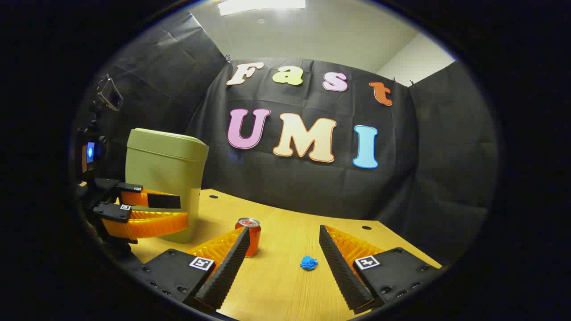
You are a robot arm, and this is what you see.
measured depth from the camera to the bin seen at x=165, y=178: 21.3 cm
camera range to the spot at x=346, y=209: 74.3 cm
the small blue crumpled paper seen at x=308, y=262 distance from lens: 26.6 cm
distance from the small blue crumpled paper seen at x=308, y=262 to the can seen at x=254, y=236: 15.7 cm
